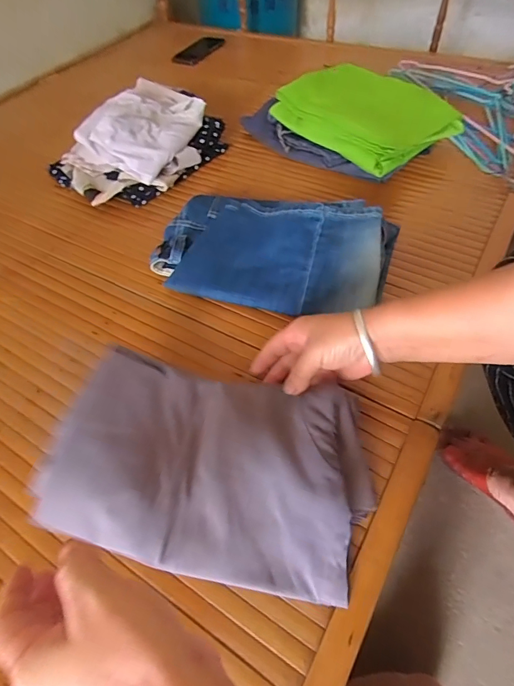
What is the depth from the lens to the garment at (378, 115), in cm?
66.1
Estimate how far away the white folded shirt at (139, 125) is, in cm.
66.7
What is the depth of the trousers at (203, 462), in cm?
35.0
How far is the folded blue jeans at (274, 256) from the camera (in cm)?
52.8
